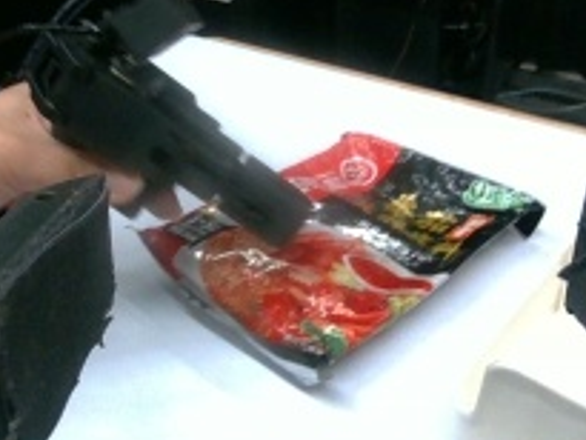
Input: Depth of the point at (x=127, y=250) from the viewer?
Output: 0.398 m.
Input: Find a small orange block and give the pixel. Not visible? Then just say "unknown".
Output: unknown
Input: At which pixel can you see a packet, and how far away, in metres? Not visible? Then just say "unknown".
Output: (x=347, y=258), 0.334 m
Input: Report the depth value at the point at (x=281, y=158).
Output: 0.494 m.
